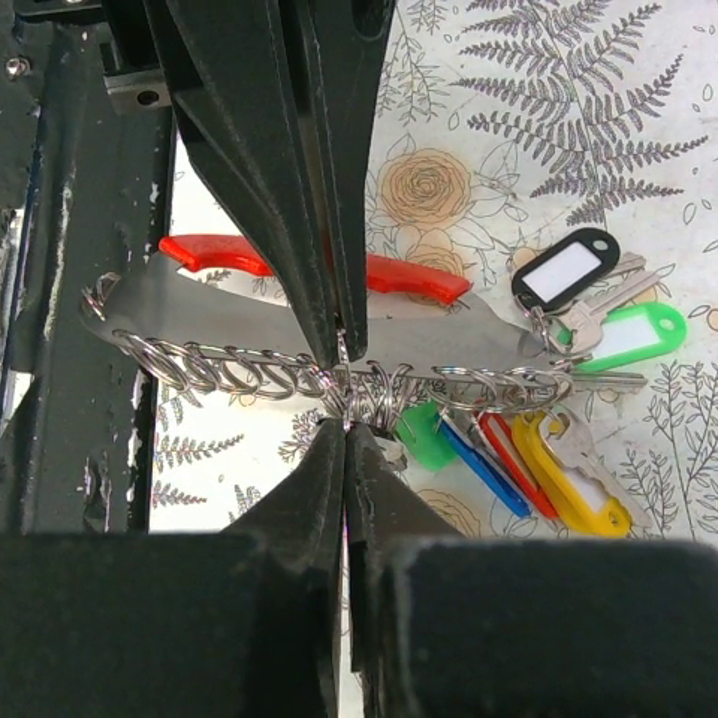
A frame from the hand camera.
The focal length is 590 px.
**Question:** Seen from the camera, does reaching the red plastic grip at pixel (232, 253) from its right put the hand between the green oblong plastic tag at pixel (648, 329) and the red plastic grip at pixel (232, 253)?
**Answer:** yes

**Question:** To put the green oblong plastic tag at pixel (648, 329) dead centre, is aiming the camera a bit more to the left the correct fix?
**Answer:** no

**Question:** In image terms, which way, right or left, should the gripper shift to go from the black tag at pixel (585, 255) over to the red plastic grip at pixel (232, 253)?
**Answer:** left

